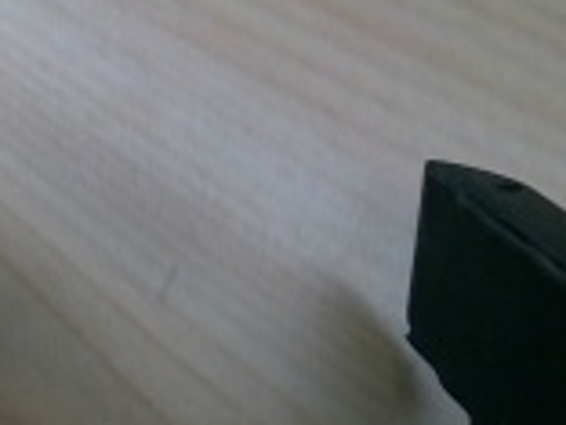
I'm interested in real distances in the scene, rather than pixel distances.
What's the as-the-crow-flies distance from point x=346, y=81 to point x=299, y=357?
They're about 4.8 centimeters apart.
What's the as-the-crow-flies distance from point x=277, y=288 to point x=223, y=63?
They're about 3.9 centimeters apart.
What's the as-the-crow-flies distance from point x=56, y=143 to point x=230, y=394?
They're about 4.5 centimeters apart.
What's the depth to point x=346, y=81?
13.5 centimeters from the camera.
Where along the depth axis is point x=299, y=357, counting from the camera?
That's 11.5 centimeters.
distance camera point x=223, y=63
It's 13.1 centimeters away.
